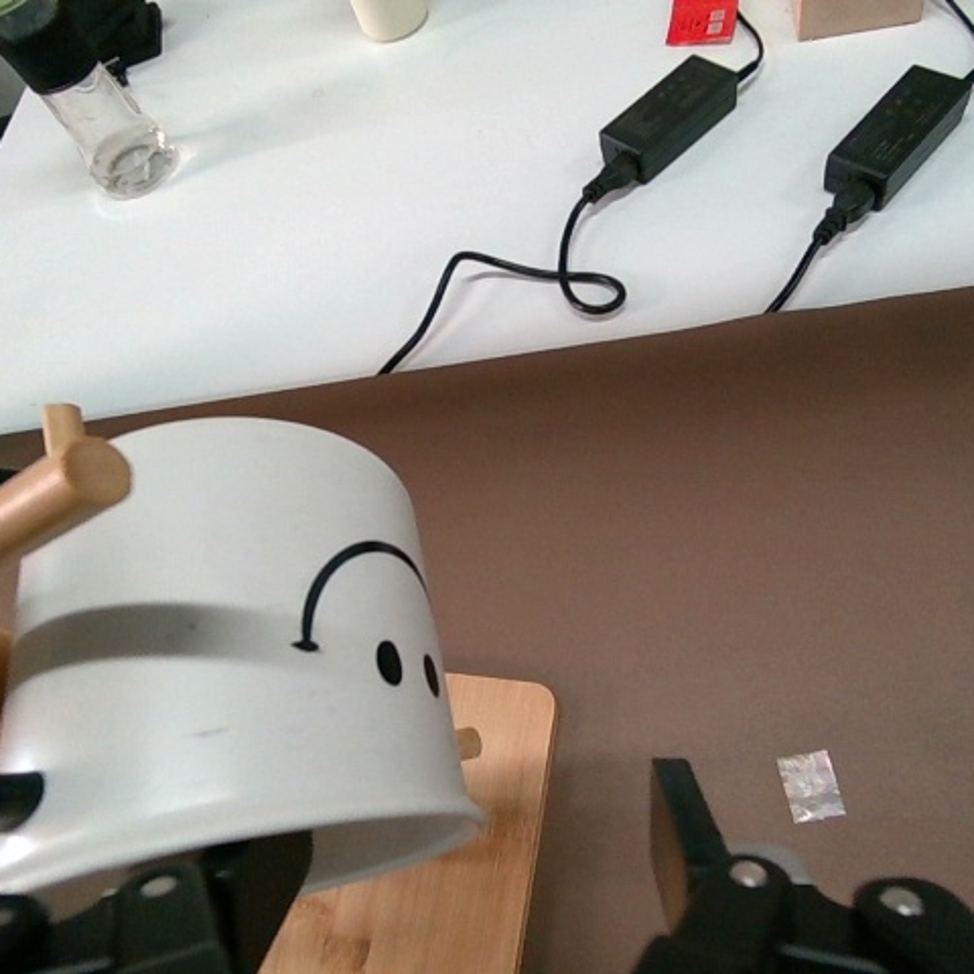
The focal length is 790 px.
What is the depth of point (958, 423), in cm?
43.6
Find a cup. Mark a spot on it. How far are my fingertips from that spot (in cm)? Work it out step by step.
Where the fingertips would meet: pixel (480, 793), depth ≈ 16.4 cm
Cup: pixel (228, 678), depth ≈ 13.3 cm
Ahead = object depth - fingertip depth = 13.3 - 16.4 = -3.1 cm
Right of the fingertips ≈ -4.1 cm
Down from the fingertips ≈ -3.1 cm
Straight-line distance = sqrt(ahead^2 + right^2 + down^2) = sqrt((-3.1)^2 + (-4.1)^2 + (-3.1)^2) = 6.0 cm
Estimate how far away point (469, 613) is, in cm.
44.1
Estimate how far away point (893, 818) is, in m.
0.352
